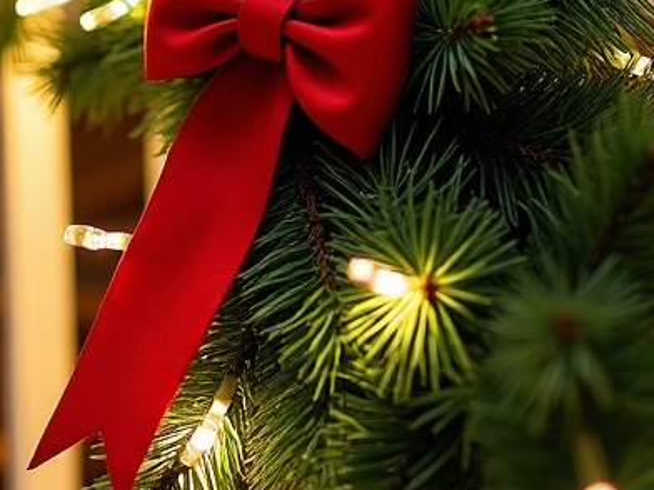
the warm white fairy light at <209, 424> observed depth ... 0.802 m
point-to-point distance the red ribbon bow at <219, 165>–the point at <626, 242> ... 0.151 m
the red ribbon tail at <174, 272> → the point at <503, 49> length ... 0.132 m
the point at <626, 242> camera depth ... 0.713 m
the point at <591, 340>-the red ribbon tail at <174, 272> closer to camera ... the point at <591, 340>
